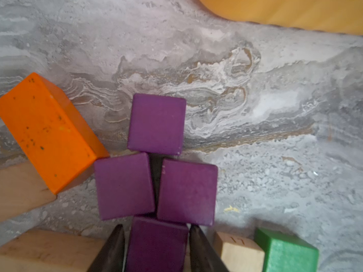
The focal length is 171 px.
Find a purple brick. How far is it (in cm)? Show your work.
Position in the image: (155, 251)
Edges: (128, 246), (185, 257)
Span in the image = √((185 - 128)² + (257 - 246)²) = 58 px
Real span ≈ 2.9 cm
Depth = focal length · real span / span in the image = 171 · 2.9 / 58 = 8.5 cm
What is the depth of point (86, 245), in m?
0.105
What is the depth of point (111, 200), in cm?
8.9
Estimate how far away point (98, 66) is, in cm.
12.5
